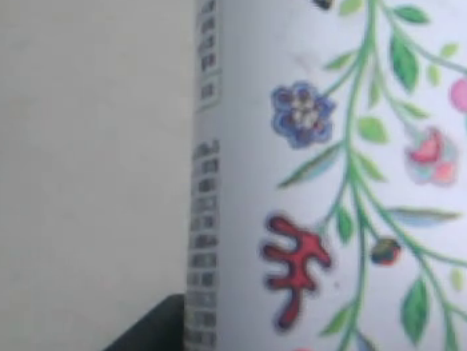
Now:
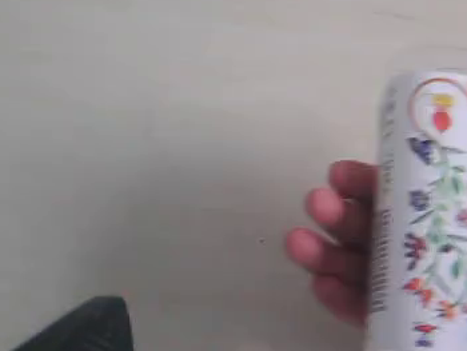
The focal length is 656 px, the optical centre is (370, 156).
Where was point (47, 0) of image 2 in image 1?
hidden
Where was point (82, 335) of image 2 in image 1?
on the gripper
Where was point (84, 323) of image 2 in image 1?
on the gripper
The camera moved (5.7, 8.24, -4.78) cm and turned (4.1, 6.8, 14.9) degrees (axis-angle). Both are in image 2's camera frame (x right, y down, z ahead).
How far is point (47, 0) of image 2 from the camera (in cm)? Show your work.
Match in image 1: hidden, so can't triangulate
Depth ≈ 43.7 cm
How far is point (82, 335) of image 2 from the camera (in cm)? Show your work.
Match in image 1: it moves with the camera, so can't triangulate
Depth ≈ 10.0 cm
